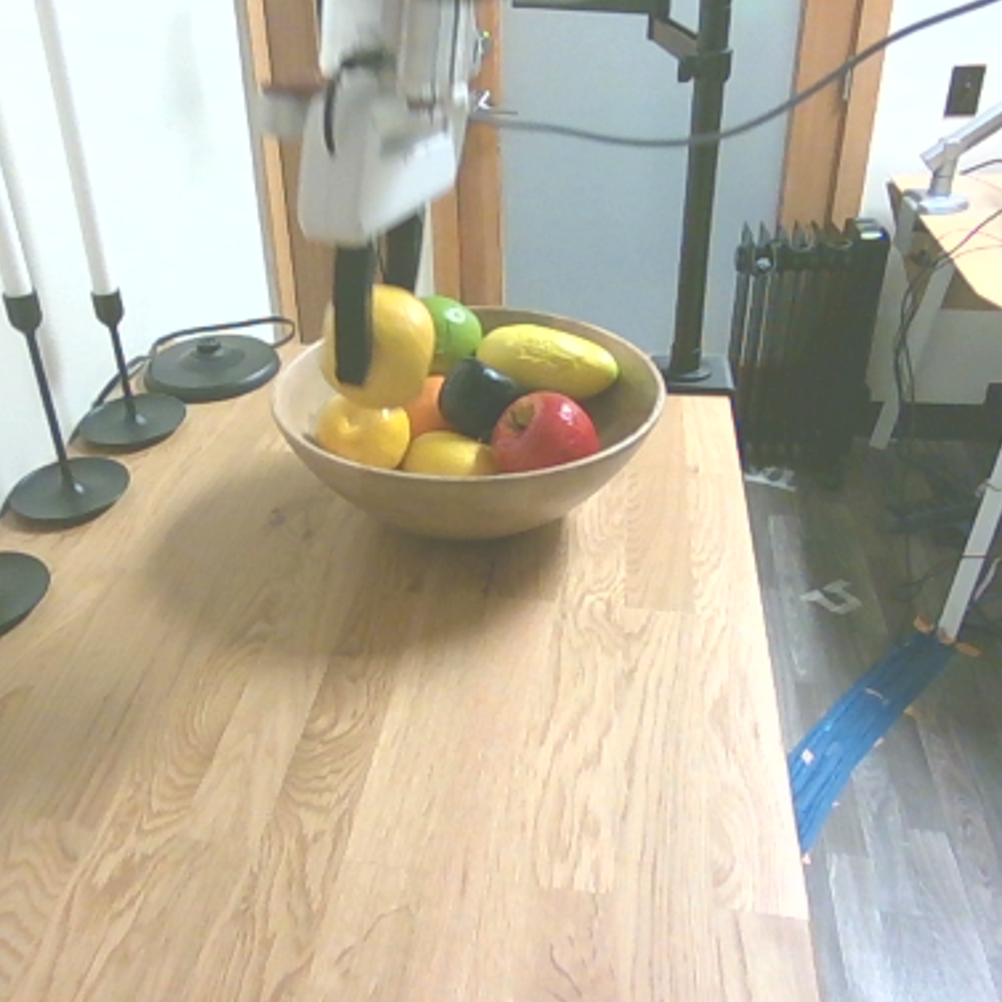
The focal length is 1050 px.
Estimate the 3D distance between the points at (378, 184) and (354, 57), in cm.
6.7
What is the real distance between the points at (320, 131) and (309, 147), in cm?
1.0
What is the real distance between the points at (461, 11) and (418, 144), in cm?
8.1
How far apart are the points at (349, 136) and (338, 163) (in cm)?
1.4
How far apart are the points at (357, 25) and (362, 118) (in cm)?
6.8
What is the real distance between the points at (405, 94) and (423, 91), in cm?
1.4
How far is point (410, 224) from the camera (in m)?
0.677
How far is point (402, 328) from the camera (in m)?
0.706
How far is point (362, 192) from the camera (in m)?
0.550
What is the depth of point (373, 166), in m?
0.558
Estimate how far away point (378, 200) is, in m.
0.577
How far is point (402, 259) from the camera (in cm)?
68.8
